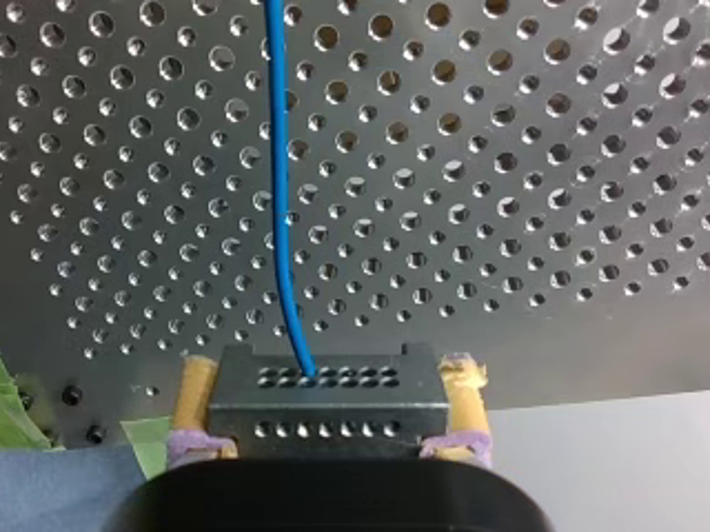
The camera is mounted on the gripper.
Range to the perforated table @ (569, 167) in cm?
27.2
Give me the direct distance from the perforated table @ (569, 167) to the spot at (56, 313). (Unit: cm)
24.4
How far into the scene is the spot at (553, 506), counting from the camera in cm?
39.6
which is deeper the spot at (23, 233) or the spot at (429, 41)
spot at (23, 233)
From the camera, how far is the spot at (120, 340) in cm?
32.7
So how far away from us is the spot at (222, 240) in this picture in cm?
29.4
